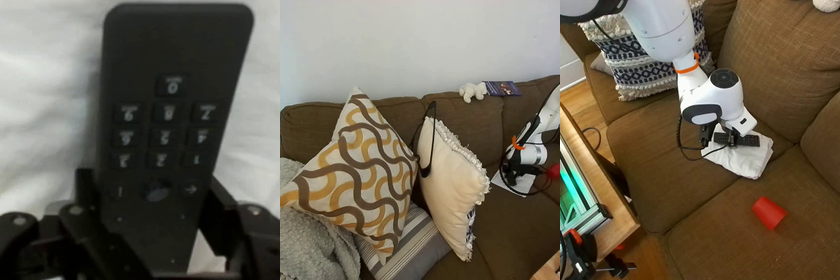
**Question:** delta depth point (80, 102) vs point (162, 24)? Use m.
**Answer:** about 0.028 meters

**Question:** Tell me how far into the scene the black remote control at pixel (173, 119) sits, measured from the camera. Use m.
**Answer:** about 0.134 meters

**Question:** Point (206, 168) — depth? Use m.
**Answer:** about 0.147 meters

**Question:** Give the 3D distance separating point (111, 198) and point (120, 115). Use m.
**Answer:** about 0.035 meters

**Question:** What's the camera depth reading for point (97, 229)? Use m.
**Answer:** about 0.111 meters

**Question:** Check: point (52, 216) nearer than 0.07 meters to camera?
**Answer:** no

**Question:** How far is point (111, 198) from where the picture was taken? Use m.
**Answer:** about 0.143 meters

